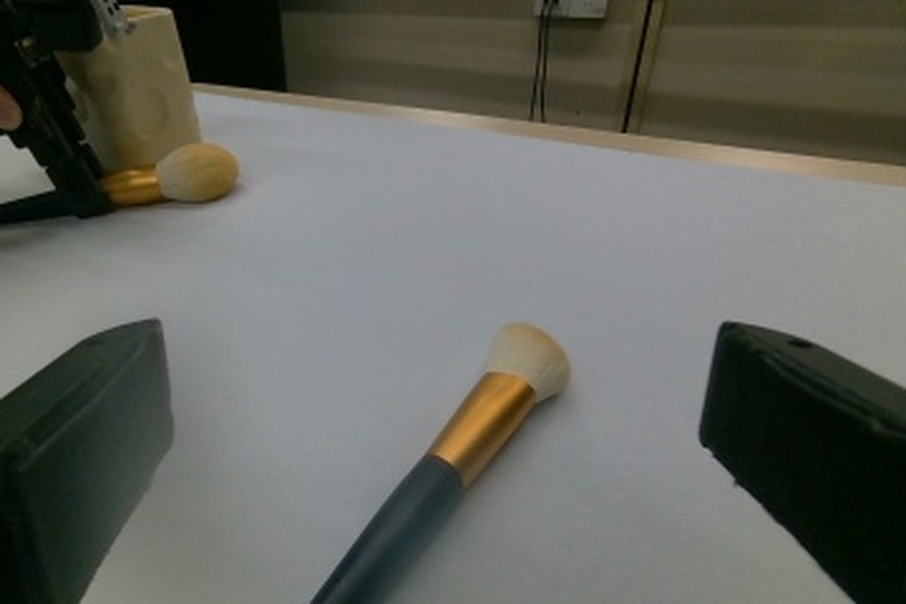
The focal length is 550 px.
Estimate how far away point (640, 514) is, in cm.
17.2
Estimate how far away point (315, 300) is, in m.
0.28
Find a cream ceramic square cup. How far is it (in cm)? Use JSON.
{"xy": [127, 79], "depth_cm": 37.6}
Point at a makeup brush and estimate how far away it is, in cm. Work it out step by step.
Pixel: (195, 174)
Opposite edges: (168, 153), (171, 198)
Size in the image = sqrt((171 - 168)**2 + (198 - 153)**2) = 45 px
Real size ~ 3.1 cm
Distance from the camera = focal length * real size / size in the image = 550 * 3.1 / 45 = 37.9 cm
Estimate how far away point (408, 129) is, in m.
0.47
